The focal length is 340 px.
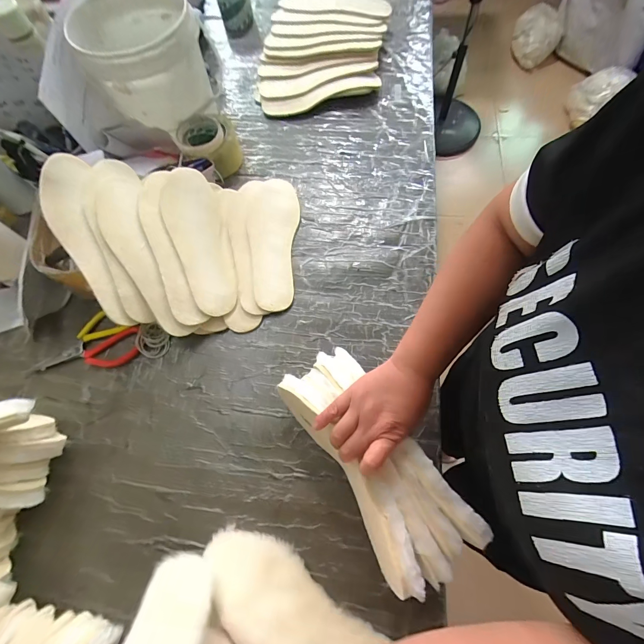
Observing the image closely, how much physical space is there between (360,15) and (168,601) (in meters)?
1.020

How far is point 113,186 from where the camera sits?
51.8cm

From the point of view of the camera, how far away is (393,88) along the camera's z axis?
0.720 m

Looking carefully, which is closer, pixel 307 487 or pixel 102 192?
pixel 307 487

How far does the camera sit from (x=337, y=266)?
0.585 meters

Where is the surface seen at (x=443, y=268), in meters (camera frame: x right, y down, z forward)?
(0.137, -0.060, 0.382)

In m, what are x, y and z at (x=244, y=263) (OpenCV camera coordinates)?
(-0.135, -0.102, 0.587)

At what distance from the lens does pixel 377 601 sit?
406mm

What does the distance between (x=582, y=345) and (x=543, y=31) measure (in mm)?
2227

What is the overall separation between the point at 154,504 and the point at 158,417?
0.385ft

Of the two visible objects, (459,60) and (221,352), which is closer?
(221,352)

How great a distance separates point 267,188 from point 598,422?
0.604 meters

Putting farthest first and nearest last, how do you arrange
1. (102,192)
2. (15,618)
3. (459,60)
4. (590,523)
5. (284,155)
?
(459,60), (284,155), (102,192), (15,618), (590,523)

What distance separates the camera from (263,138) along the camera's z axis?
70.3 centimetres

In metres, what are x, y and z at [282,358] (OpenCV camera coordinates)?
(-0.062, 0.057, 0.532)

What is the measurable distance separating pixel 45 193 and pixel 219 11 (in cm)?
64.6

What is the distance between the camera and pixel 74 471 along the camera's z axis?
48.8 cm

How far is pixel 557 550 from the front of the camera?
0.708 feet

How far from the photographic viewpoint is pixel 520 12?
1.714m

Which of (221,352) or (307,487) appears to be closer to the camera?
(307,487)

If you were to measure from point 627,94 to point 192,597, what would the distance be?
1.879ft

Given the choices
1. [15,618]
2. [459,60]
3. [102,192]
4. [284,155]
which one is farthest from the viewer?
[459,60]

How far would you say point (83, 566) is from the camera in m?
0.440
